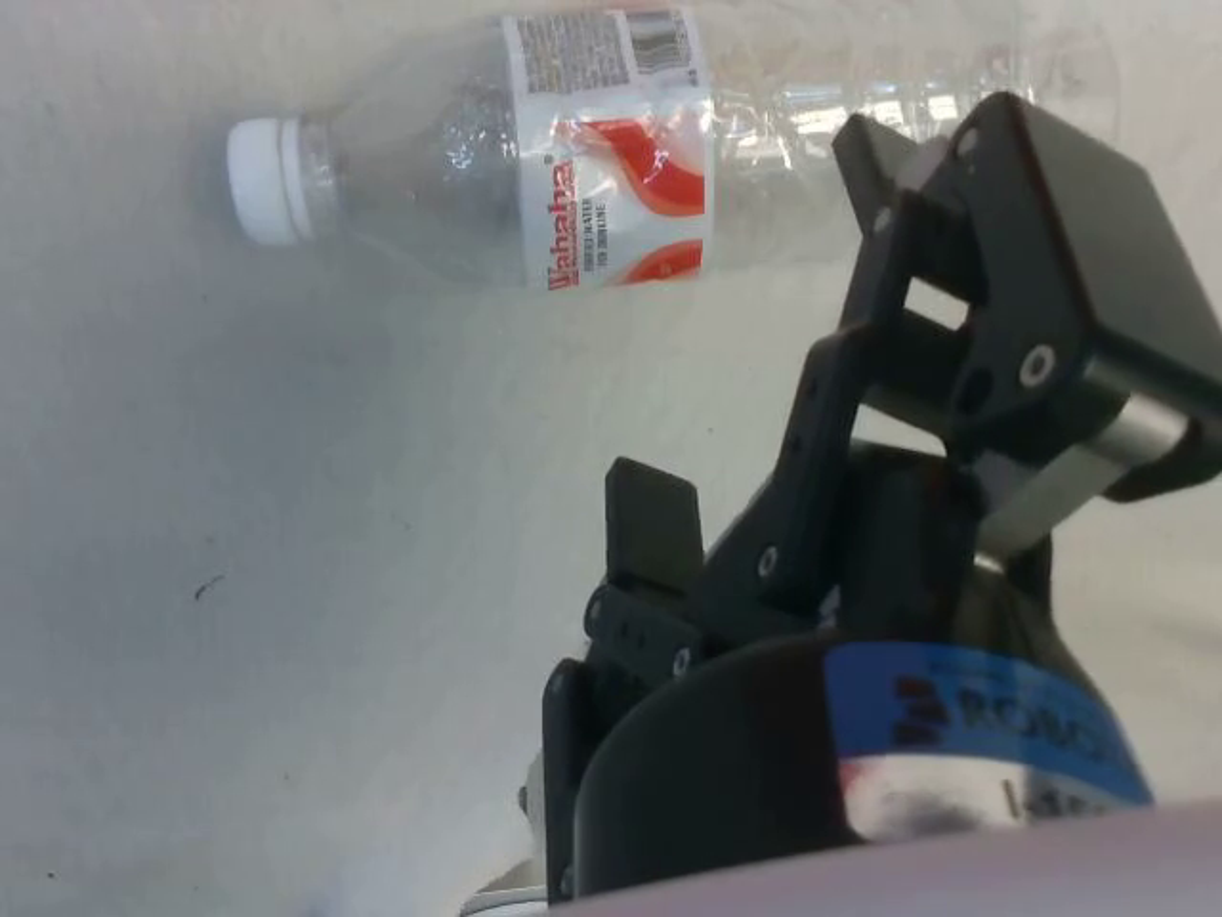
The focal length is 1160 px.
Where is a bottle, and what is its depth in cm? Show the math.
Location: (587, 148)
Endpoints: (229, 175), (1115, 109)
Apparent size = sqrt((1115 - 229)^2 + (175 - 109)^2) = 888 px
True size ≈ 22.3 cm
Depth = focal length * true size / apparent size = 1160 * 22.3 / 888 = 29.1 cm
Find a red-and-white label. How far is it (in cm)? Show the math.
Location: (613, 106)
Endpoints: (521, 154), (711, 138)
Apparent size = sqrt((711 - 521)^2 + (154 - 138)^2) = 191 px
True size ≈ 4.6 cm
Depth = focal length * true size / apparent size = 1160 * 4.6 / 191 = 27.9 cm
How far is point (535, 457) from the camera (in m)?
0.419
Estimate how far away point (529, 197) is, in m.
0.283
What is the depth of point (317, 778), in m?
0.528
